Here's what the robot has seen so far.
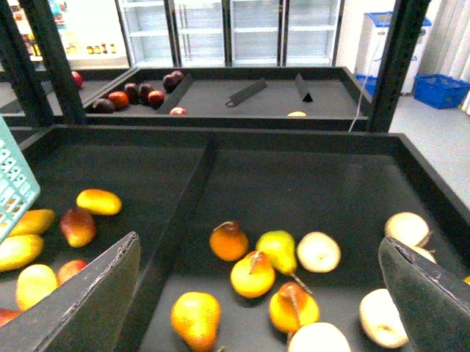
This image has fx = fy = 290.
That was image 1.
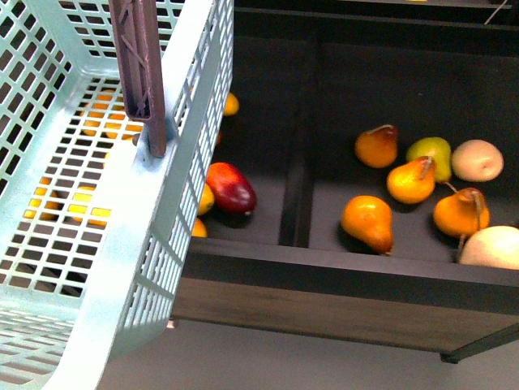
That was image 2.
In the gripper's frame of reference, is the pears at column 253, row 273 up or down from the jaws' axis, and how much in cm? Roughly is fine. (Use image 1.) Should be 33 cm down.
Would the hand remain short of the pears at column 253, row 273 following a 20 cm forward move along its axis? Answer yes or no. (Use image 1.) yes
